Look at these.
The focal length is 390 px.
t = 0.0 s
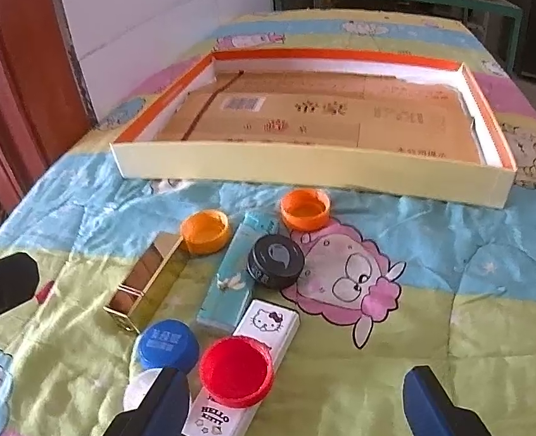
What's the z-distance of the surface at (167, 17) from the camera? approx. 553 mm
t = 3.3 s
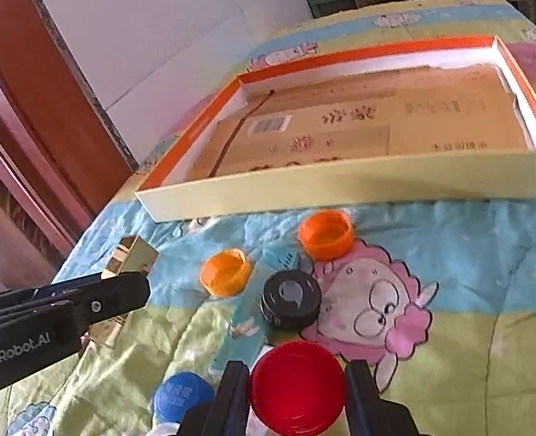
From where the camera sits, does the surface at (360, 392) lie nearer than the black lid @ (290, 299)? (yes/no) yes
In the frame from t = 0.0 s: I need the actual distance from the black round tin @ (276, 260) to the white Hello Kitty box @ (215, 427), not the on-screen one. approx. 91 mm
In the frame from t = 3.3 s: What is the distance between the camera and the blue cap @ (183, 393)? approx. 166 mm
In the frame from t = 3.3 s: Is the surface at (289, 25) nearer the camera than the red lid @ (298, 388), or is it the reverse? the red lid @ (298, 388)
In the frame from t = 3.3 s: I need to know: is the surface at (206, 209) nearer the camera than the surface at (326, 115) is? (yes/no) yes
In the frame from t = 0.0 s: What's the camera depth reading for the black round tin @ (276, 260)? approx. 202 mm
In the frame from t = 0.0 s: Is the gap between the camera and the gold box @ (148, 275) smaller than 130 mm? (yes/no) no
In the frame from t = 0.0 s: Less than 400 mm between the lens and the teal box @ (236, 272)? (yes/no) yes
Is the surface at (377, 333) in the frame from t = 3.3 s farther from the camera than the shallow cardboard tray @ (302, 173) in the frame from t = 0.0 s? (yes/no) no
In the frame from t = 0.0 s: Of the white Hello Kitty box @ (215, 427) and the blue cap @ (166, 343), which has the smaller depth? the white Hello Kitty box
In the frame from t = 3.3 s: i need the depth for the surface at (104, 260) approx. 312 mm
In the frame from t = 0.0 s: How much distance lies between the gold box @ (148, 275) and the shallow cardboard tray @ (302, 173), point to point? approx. 123 mm
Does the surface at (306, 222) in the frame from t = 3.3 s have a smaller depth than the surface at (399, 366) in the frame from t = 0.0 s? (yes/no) no
